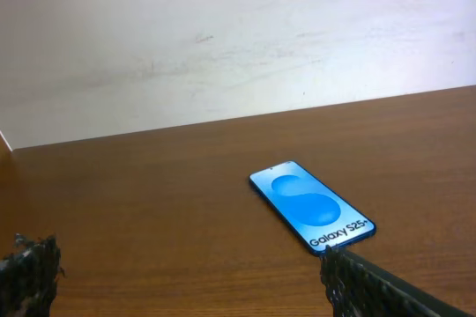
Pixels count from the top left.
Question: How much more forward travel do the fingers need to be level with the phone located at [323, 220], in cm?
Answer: 18 cm

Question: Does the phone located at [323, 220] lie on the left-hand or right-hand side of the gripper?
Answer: right

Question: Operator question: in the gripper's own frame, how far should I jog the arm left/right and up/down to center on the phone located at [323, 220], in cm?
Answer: right by 14 cm, then down by 13 cm

